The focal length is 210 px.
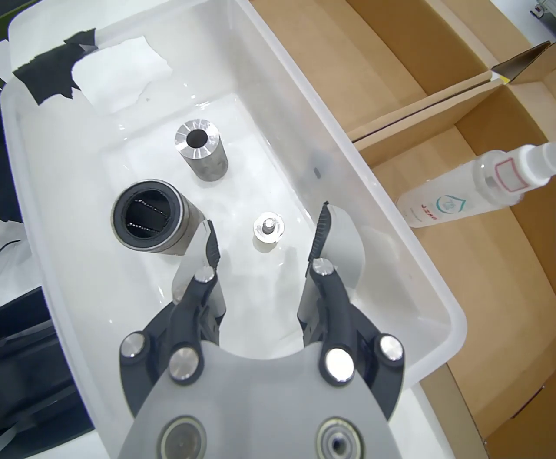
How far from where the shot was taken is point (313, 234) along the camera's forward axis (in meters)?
0.211

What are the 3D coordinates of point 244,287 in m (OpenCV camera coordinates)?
(-0.025, 0.065, 0.200)

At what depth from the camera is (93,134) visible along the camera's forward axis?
20.2 cm

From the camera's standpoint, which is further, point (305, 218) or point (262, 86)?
point (305, 218)

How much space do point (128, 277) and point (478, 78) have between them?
382 mm

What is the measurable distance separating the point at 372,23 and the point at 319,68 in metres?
0.111

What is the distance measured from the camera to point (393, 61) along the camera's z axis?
25.1 centimetres

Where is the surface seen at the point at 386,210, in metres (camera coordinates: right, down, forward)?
(0.067, -0.005, 0.117)

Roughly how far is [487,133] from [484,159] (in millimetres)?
142

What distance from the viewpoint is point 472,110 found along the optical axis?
20.9 cm

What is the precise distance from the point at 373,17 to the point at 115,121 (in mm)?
341

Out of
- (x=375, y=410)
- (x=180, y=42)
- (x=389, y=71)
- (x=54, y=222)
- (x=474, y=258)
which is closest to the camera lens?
(x=375, y=410)

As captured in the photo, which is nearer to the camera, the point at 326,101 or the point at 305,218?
the point at 305,218

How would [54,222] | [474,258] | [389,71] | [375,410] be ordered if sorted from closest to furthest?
[375,410], [54,222], [474,258], [389,71]

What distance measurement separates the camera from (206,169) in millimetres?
191

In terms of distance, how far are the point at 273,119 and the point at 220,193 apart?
9.0 cm

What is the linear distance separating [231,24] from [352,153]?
15.9 centimetres

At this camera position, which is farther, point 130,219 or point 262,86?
point 262,86

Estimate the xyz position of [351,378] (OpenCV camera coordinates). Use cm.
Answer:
(2.2, 4.2, 5.3)

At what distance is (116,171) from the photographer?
0.219m

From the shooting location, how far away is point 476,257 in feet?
0.668

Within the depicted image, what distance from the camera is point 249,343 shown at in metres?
0.190

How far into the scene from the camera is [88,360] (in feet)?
0.341
